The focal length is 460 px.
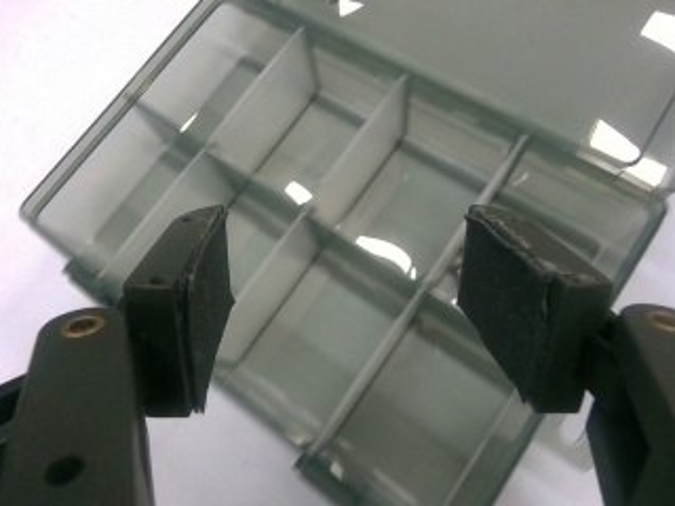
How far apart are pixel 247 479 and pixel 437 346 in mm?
90

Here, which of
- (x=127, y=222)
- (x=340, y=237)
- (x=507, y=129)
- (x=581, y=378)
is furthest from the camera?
(x=127, y=222)

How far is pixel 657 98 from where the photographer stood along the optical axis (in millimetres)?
200

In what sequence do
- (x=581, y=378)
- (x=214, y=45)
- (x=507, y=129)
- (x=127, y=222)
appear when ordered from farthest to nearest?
(x=214, y=45), (x=127, y=222), (x=507, y=129), (x=581, y=378)

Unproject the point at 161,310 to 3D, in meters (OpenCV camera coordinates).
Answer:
(-0.028, 0.009, 0.072)

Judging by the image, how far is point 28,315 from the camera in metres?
0.205

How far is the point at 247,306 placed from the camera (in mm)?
162

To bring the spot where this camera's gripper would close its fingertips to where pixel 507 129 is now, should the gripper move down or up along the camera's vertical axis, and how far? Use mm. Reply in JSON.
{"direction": "up", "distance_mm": 50}

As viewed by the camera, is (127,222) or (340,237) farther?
(127,222)

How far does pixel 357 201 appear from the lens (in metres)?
0.202

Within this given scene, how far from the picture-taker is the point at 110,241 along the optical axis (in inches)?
8.20

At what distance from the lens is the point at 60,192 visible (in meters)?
0.182

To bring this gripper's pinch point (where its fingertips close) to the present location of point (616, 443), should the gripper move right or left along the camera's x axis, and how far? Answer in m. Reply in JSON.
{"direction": "right", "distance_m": 0.039}

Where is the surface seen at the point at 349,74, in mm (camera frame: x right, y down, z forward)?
(5, -85, 219)

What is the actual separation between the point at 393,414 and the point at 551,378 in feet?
0.341

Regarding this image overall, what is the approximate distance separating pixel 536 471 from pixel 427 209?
107 mm

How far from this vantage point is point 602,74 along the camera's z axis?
8.09 inches

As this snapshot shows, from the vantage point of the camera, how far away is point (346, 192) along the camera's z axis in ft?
0.607

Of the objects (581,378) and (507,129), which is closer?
(581,378)

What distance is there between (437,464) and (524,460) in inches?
1.21

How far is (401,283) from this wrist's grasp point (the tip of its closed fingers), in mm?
79

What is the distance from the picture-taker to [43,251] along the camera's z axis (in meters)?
0.213

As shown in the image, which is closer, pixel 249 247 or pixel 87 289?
pixel 87 289

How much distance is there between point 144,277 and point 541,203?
0.551 ft

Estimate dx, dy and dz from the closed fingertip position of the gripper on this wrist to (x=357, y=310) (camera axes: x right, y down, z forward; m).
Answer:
(0.005, 0.017, 0.076)

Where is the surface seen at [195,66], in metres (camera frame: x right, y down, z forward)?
(-0.074, -0.097, 0.234)

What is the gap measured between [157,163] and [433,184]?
13.0 cm
